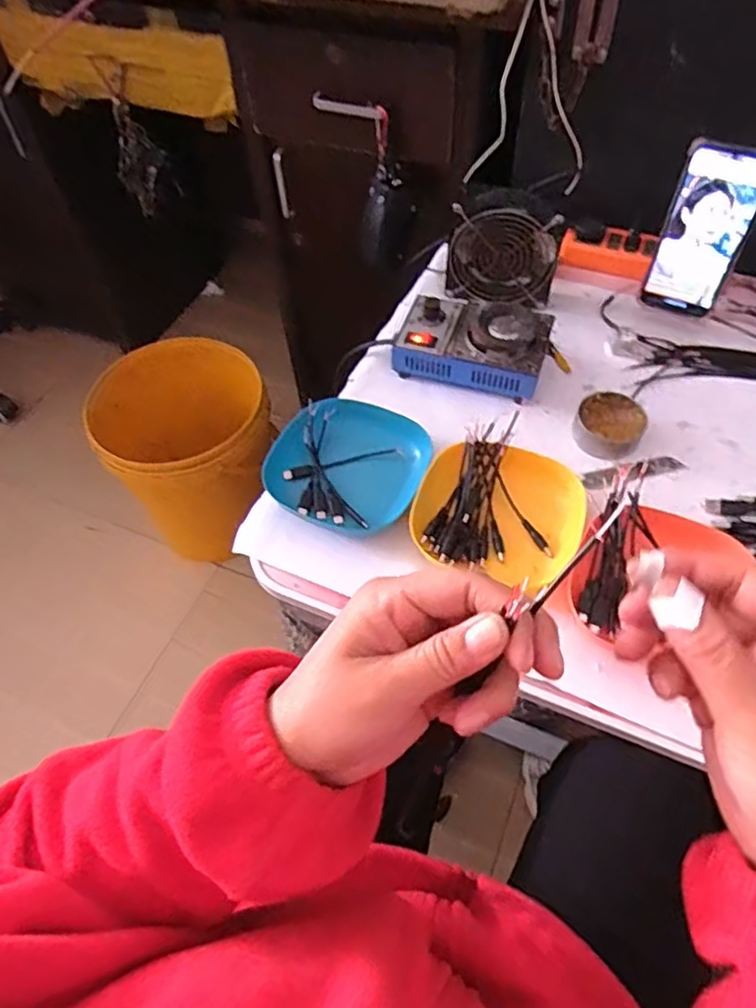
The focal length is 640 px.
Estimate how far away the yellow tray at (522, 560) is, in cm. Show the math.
Edges: (421, 482), (581, 542)
Actual span ≈ 15.1 cm
Span in the image = √((581 − 421)² + (542 − 482)²) = 171 px
Depth = focal length × actual span / span in the image = 640 × 15.1 / 171 = 56.5 cm
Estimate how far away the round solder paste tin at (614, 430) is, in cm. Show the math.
Edges: (572, 425), (647, 425)
Actual span ≈ 7.2 cm
Span in the image = 647 − 572 = 75 px
Depth = focal length × actual span / span in the image = 640 × 7.2 / 75 = 61.4 cm
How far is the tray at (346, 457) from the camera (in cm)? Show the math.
Edges: (281, 431), (413, 498)
Actual span ≈ 14.0 cm
Span in the image = √((413 − 281)² + (498 − 431)²) = 148 px
Depth = focal length × actual span / span in the image = 640 × 14.0 / 148 = 60.5 cm
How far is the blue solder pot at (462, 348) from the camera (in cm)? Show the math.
Edges: (400, 328), (544, 359)
Actual span ≈ 15.3 cm
Span in the image = √((544 − 400)² + (359 − 328)²) = 147 px
Depth = focal length × actual span / span in the image = 640 × 15.3 / 147 = 66.6 cm
